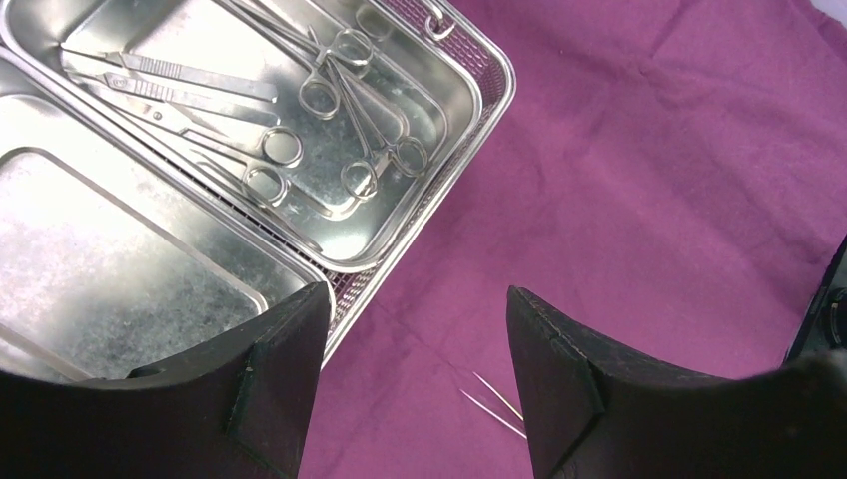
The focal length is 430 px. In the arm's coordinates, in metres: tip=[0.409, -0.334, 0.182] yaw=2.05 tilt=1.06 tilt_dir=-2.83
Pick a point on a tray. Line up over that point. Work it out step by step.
Tray: pixel (136, 276)
Spot straight below the gripper: (372, 301)
Offset right in the picture ~ -0.135 m
Offset up in the picture ~ 0.015 m
Picture right, in the arm's axes = (cos(yaw), sin(yaw)) = (cos(2.05), sin(2.05)) = (-0.461, 0.887)
Picture up, in the arm's axes = (-sin(yaw), cos(yaw)) = (-0.887, -0.461)
Move = offset right * picture right + offset up * picture up = -0.135 * (-0.461, 0.887) + 0.015 * (-0.887, -0.461) = (0.049, -0.127) m
Goal = tip + move = (0.409, -0.334) + (0.049, -0.127) = (0.458, -0.461) m
Length of the move = sqrt(0.049**2 + (-0.127)**2) = 0.136 m
Lined up before moving (within 0.02 m)? 0.136 >= 0.02, so no
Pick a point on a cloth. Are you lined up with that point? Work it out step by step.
Cloth: pixel (645, 200)
Spot straight below the gripper: (372, 301)
Offset right in the picture ~ 0.252 m
Offset up in the picture ~ 0.091 m
Picture right, in the arm's axes = (cos(yaw), sin(yaw)) = (cos(2.05), sin(2.05)) = (-0.461, 0.887)
Picture up, in the arm's axes = (-sin(yaw), cos(yaw)) = (-0.887, -0.461)
Move = offset right * picture right + offset up * picture up = 0.252 * (-0.461, 0.887) + 0.091 * (-0.887, -0.461) = (-0.197, 0.182) m
Goal = tip + move = (0.409, -0.334) + (-0.197, 0.182) = (0.212, -0.152) m
Length of the move = sqrt((-0.197)**2 + 0.182**2) = 0.268 m
Lined up (within 0.02 m)? 0.268 >= 0.02, so no
